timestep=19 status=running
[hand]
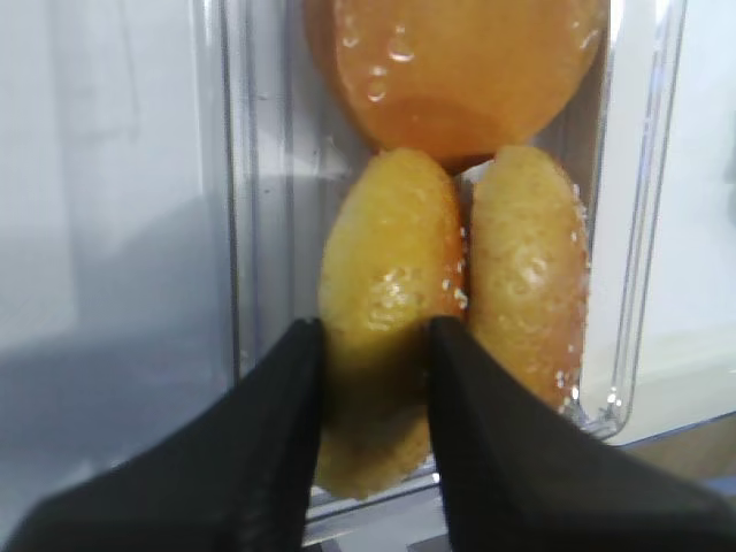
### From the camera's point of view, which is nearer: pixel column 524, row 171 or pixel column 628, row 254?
pixel column 524, row 171

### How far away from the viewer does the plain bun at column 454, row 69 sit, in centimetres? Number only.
16.2

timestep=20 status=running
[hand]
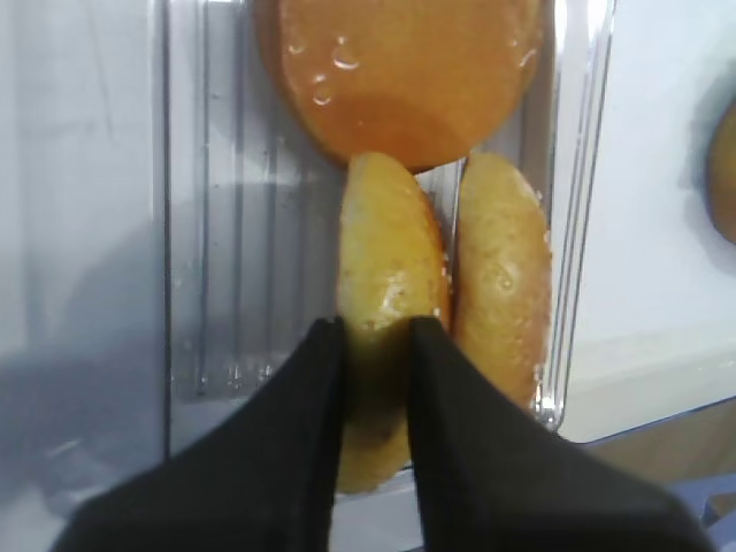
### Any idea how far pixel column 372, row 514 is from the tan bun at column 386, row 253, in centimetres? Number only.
15.7

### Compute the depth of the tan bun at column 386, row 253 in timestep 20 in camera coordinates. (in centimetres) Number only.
12.2

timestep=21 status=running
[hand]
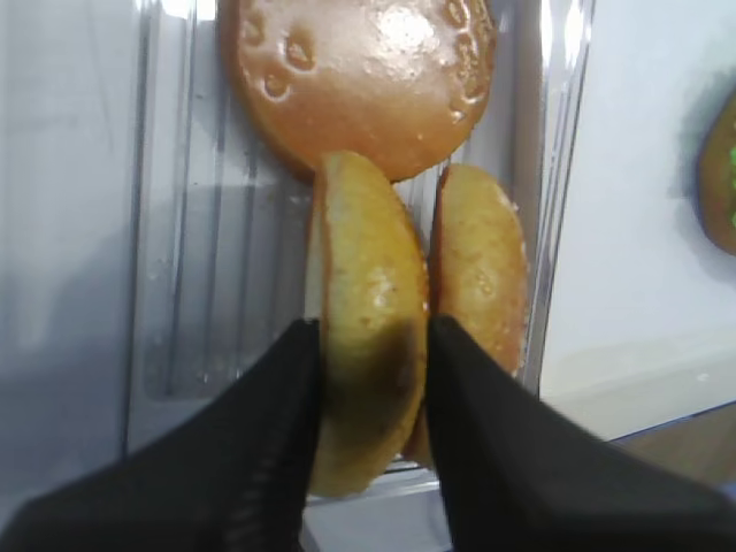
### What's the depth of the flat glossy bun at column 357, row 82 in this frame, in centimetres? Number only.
17.3

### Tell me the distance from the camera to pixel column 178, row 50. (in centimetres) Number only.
17.7

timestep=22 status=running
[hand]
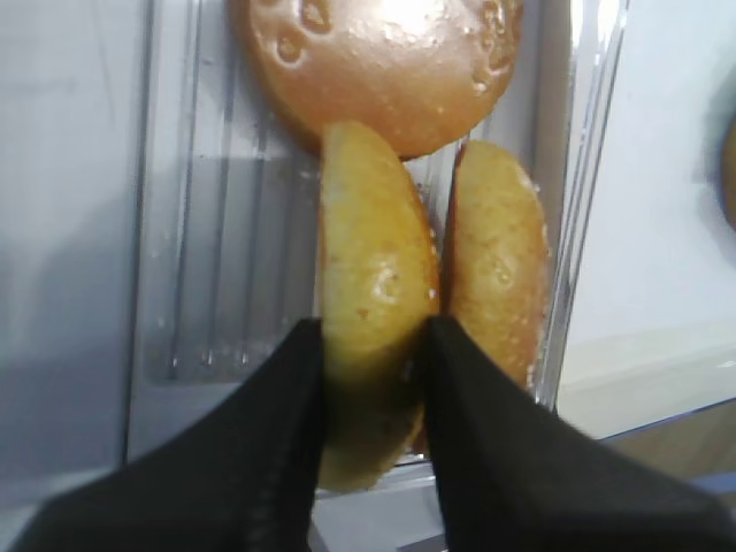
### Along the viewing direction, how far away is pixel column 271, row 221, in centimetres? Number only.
18.8

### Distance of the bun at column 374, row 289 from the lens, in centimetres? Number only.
11.2

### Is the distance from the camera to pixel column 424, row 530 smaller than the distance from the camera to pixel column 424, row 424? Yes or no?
no

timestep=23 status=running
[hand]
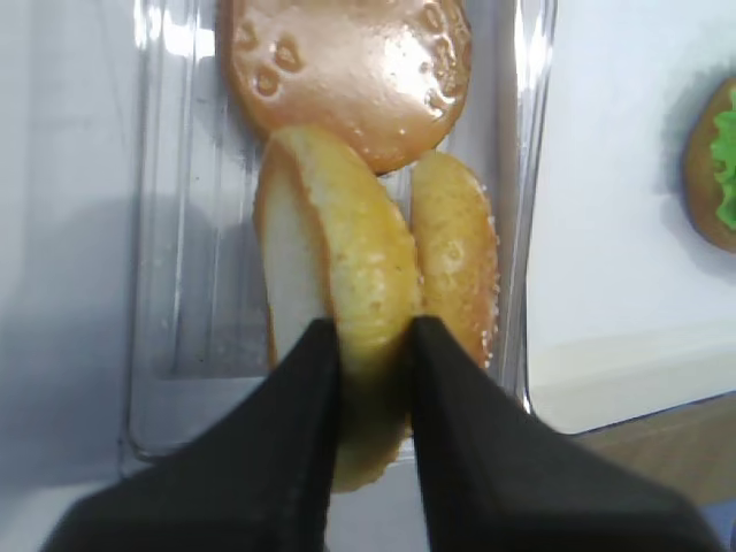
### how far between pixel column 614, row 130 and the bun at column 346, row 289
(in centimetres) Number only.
21.6

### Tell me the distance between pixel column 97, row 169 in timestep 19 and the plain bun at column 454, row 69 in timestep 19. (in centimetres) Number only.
10.5

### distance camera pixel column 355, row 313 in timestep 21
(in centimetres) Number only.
11.8

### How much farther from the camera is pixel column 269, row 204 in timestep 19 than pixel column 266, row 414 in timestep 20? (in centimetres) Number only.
10.0

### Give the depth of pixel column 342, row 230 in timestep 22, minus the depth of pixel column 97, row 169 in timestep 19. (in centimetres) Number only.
-4.0

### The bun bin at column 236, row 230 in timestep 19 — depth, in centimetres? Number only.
17.7

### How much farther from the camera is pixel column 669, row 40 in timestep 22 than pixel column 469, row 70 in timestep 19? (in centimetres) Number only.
7.7

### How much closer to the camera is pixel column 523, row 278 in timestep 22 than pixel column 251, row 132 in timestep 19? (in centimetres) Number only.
2.5

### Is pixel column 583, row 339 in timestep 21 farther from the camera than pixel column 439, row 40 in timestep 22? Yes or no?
yes

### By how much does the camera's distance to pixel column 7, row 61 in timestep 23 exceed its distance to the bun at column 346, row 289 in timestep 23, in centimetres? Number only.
7.3

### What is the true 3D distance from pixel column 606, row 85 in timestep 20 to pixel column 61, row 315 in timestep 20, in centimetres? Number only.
22.7

